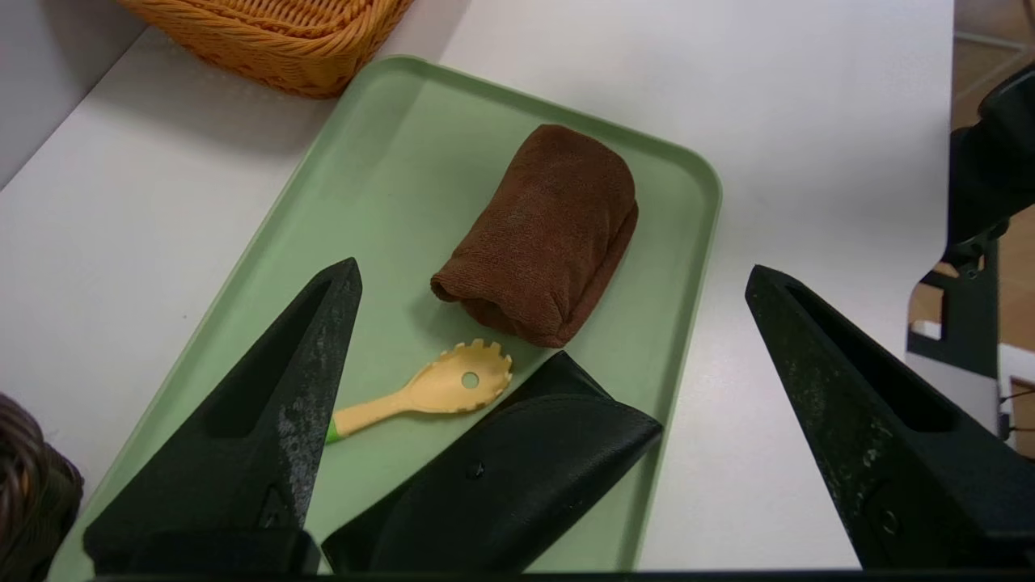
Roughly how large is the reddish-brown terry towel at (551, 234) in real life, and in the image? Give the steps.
Physical size ≈ 12.4 cm
Endpoints: (490, 327), (609, 149)
Apparent size = sqrt((609 - 490)^2 + (327 - 149)^2) = 214 px
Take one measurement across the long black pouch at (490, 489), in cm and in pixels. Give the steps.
Physical size ≈ 6.6 cm
Endpoints: (453, 443), (541, 552)
Apparent size = sqrt((541 - 453)^2 + (552 - 443)^2) = 140 px
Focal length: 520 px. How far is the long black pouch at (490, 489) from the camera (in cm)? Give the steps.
Depth = focal length * physical size / apparent size = 520 * 6.6 / 140 = 24.5 cm
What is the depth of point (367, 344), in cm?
30.7
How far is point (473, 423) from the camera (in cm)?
29.4
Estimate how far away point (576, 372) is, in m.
0.298
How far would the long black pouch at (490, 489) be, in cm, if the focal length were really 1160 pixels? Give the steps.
Depth = focal length * physical size / apparent size = 1160 * 6.6 / 140 = 54.7 cm
